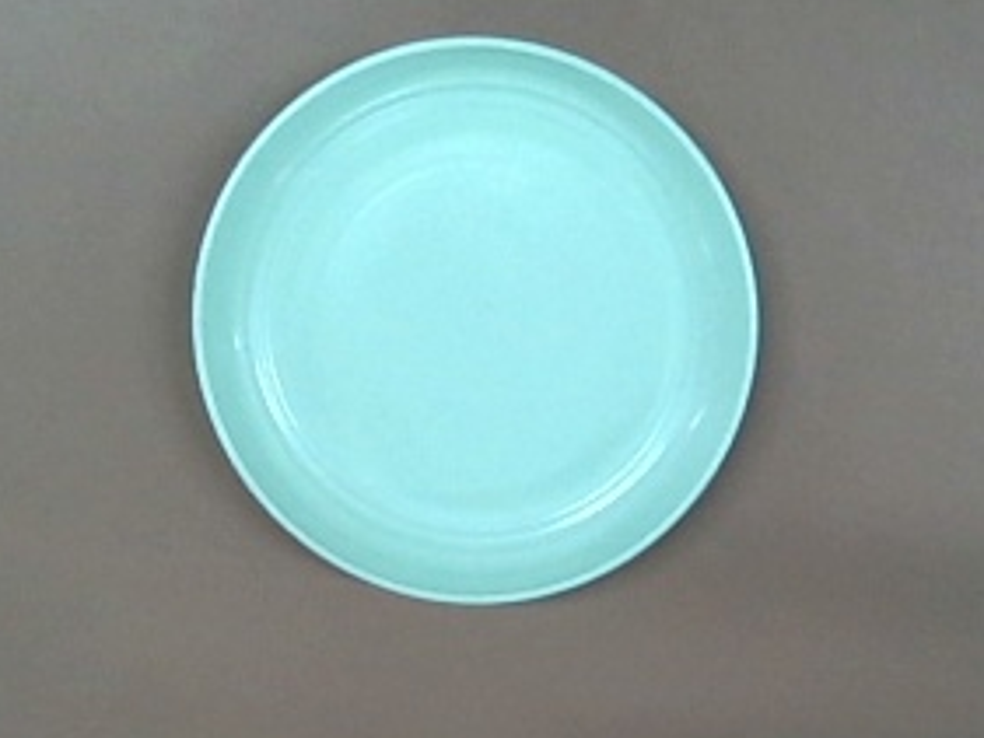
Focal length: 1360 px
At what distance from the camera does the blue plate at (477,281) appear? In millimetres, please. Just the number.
493
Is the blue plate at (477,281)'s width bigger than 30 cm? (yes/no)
No
